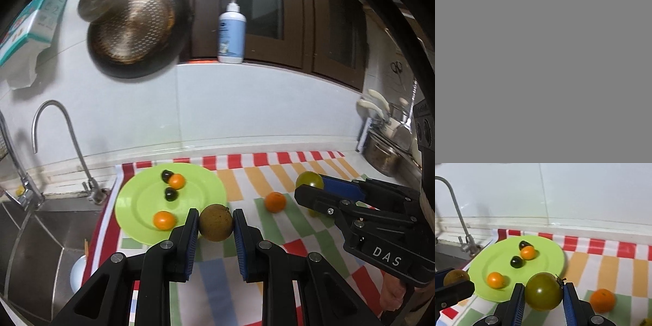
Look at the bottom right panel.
Tell me the width of the green tomato @ [544, 290] in the real world.
A: 15 millimetres B: 26 millimetres
B
What's the as-the-crow-flies distance from the plate @ [552, 256] to the green tomato @ [544, 290]?
A: 273 millimetres B: 409 millimetres C: 122 millimetres D: 183 millimetres
A
Which lies at the greater depth: the green tomato @ [544, 290] or the plate @ [552, 256]?
A: the green tomato B: the plate
B
